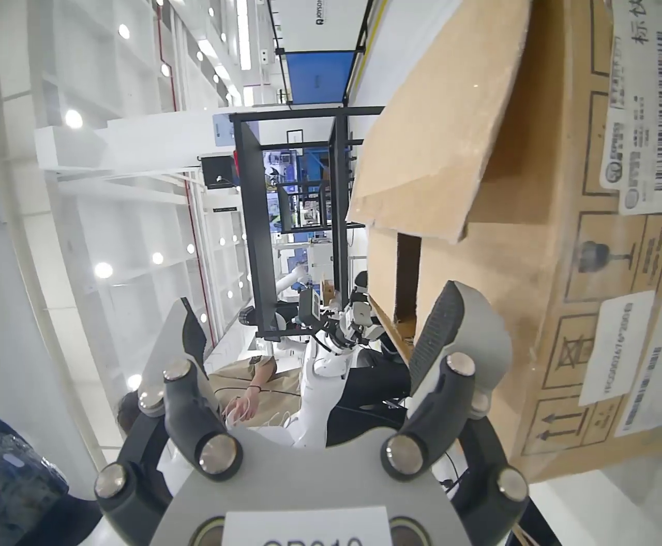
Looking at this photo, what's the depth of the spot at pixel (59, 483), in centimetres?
37.8
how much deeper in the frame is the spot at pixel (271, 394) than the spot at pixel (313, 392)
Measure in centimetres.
38.4
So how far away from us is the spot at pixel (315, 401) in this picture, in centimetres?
63.1
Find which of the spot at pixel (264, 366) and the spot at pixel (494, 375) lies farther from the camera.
spot at pixel (264, 366)
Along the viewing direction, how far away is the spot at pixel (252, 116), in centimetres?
77.0
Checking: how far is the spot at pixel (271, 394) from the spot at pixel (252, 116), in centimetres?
101.8
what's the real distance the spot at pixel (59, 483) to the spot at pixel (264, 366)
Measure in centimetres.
73.7
